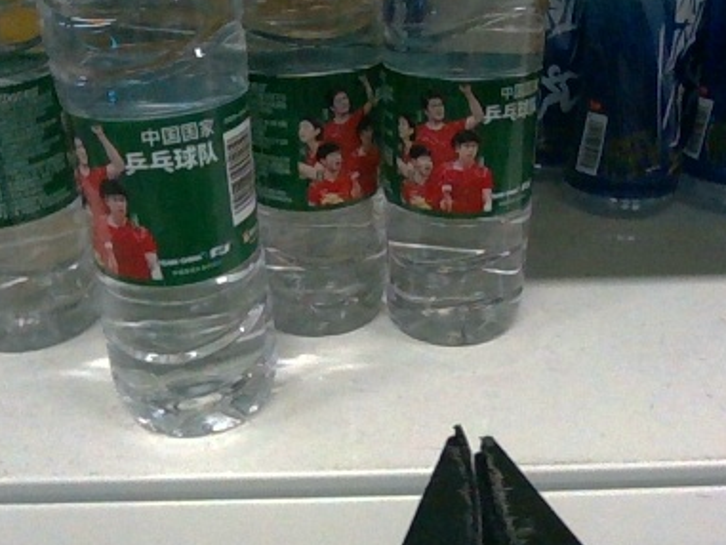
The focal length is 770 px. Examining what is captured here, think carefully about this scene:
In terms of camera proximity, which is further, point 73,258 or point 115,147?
point 73,258

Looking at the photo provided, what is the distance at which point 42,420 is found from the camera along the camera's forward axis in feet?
0.96

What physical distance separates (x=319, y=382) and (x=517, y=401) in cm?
8.0

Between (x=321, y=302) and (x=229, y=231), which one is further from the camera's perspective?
(x=321, y=302)

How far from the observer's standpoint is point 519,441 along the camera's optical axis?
0.904 ft

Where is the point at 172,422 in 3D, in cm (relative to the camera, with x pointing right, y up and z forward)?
(-6.9, -5.5, 27.9)

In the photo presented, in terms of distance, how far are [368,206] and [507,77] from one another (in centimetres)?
7.8

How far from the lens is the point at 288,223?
0.31 meters

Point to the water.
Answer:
(161, 178)

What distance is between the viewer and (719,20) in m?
0.41

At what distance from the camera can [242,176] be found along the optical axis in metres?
0.25

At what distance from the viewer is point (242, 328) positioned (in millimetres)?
272

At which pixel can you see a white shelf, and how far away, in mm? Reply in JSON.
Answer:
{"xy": [686, 391], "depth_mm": 297}

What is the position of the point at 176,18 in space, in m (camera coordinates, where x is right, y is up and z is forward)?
(-0.053, 0.073, 0.223)

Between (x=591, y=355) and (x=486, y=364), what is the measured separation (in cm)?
4.6

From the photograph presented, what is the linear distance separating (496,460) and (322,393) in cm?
21.6

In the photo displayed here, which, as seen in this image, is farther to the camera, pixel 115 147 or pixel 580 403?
pixel 580 403

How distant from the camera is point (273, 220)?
0.31 metres

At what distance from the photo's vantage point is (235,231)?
0.25 m
